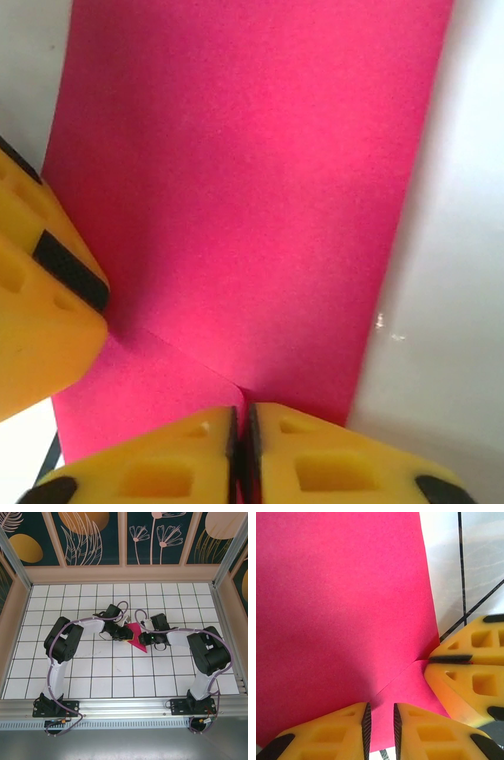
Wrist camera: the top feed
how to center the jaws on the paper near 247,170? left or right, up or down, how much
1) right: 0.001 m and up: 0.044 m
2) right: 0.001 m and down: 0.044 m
1
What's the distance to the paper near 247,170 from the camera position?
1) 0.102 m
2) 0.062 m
1
